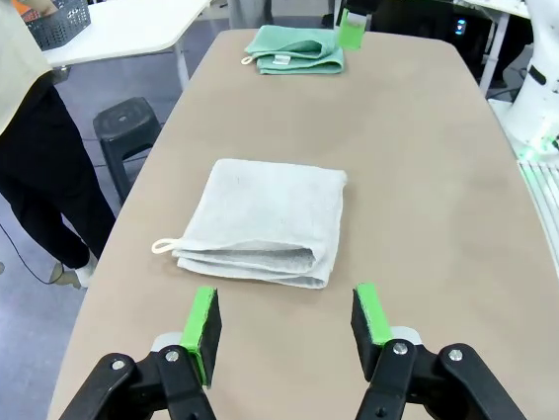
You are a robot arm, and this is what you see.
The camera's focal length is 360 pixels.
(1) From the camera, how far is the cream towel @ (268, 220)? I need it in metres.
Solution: Roughly 0.445 m.
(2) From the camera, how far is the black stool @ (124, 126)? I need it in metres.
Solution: Roughly 1.376 m.
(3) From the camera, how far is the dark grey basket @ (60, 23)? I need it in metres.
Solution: Roughly 0.909 m.
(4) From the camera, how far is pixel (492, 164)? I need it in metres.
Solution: Roughly 0.496 m.
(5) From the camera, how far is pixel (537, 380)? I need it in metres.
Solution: Roughly 0.287 m.
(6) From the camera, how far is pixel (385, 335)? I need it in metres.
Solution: Roughly 0.102 m.
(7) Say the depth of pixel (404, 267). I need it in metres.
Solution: Roughly 0.395 m.
